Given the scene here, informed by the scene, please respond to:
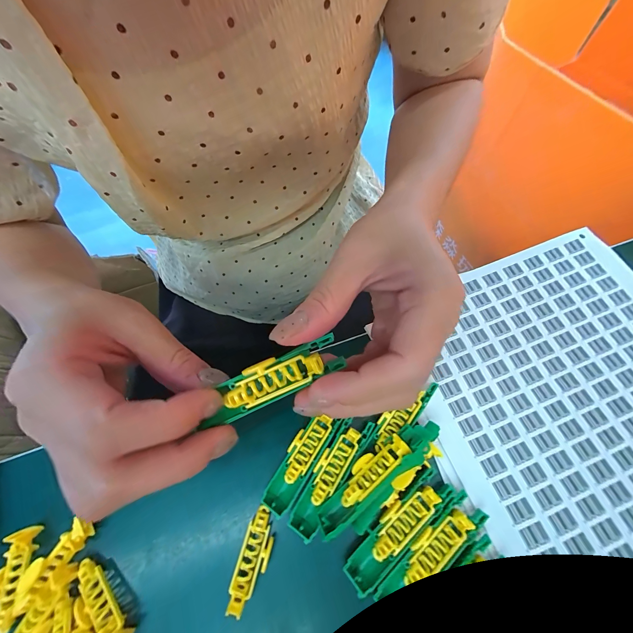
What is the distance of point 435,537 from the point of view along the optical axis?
0.155 m

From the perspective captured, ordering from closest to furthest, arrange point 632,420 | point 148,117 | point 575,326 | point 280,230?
point 148,117, point 632,420, point 575,326, point 280,230

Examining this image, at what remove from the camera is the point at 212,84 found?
0.471 feet

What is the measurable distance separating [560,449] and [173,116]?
31.6 centimetres

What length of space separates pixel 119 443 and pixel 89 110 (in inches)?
6.02

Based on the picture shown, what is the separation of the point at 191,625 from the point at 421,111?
0.385 metres

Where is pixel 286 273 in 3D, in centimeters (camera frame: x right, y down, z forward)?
(-3.5, -4.9, 30.8)

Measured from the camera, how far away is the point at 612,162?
1.240ft

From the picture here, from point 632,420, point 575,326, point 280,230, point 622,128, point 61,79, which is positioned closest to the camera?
point 61,79

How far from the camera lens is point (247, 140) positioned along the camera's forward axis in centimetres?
17.3

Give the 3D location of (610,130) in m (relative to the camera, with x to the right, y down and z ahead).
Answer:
(0.412, -0.261, 0.374)

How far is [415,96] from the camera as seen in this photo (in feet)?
0.739

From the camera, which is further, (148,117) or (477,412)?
(477,412)

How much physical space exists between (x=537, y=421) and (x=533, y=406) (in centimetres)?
1.0

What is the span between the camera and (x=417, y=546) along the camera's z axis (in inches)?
6.09

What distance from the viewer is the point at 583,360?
0.198 m

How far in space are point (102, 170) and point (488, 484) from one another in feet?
0.998

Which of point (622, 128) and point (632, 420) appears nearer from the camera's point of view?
point (632, 420)

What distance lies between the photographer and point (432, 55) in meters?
0.182

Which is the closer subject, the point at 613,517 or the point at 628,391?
the point at 613,517

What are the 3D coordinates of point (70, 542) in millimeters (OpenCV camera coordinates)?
(-149, 137, 162)

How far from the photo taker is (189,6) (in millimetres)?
116
